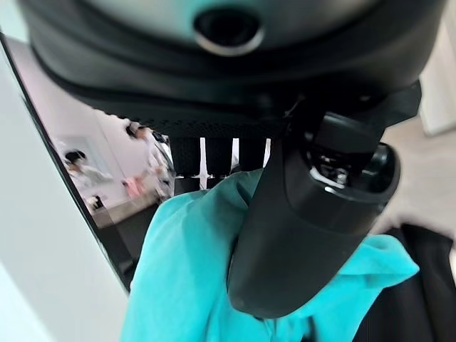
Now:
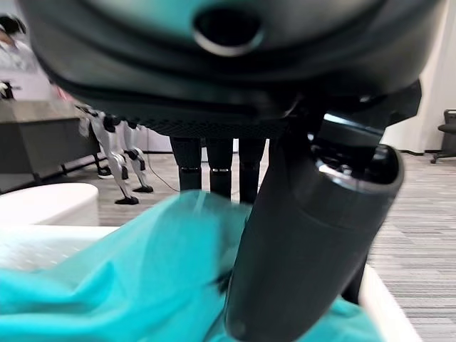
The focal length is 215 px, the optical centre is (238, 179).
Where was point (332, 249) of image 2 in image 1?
on the gripper
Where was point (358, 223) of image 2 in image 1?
on the gripper
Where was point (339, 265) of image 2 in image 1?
on the gripper
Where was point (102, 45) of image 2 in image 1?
on the gripper
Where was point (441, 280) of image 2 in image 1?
out of view
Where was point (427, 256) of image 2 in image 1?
out of view
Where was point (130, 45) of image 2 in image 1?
on the gripper
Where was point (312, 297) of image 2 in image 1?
on the gripper
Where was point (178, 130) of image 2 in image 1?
on the gripper
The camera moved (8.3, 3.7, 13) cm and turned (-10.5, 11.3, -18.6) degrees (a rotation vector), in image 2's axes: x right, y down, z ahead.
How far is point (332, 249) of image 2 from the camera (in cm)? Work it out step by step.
Same point in image 1: it moves with the camera, so can't triangulate
Depth ≈ 6.0 cm
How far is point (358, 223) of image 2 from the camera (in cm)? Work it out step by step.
Same point in image 1: it moves with the camera, so can't triangulate
Depth ≈ 5.6 cm
